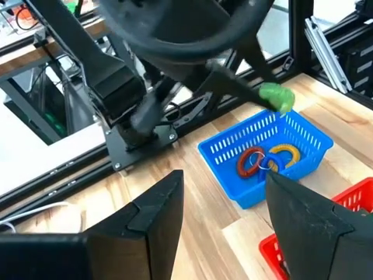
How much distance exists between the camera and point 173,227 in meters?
0.072

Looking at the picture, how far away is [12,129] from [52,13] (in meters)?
2.679

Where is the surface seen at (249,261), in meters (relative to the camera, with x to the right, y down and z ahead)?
(0.077, 0.148, 0.298)

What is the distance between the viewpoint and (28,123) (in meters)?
1.821

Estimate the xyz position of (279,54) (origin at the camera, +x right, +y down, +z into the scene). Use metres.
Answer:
(0.208, -0.192, 0.546)

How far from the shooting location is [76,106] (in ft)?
7.281

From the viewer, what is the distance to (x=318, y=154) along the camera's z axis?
0.310 metres

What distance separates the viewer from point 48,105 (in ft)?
5.786

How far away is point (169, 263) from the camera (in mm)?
69

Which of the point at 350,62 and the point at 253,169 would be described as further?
the point at 350,62

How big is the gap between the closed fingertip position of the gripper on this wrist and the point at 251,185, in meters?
0.274

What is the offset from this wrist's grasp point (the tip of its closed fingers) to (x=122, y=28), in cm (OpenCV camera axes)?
(-5.1, -7.6, 2.1)

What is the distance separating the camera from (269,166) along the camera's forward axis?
1.218 feet

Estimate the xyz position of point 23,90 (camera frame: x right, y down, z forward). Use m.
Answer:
(-0.902, -0.275, 1.468)

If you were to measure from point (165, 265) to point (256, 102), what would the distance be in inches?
7.15

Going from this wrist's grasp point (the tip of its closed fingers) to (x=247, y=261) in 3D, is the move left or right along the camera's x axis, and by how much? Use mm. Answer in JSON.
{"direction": "right", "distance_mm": 55}

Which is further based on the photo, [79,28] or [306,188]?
[79,28]

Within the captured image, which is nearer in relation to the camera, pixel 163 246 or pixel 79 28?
pixel 163 246

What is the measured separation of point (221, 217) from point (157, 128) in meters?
0.218

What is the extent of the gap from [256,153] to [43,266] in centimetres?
38.5

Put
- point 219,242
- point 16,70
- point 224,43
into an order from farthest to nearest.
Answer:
point 16,70, point 219,242, point 224,43

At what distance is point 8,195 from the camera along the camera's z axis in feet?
1.598

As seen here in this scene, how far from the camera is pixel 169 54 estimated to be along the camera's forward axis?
0.134 m

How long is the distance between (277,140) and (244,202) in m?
0.140

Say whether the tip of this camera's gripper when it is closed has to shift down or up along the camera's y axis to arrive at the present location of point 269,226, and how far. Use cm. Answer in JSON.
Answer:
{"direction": "down", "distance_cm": 9.3}

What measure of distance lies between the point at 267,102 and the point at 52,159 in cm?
49.3

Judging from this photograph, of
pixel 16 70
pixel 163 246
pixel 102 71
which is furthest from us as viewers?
pixel 16 70
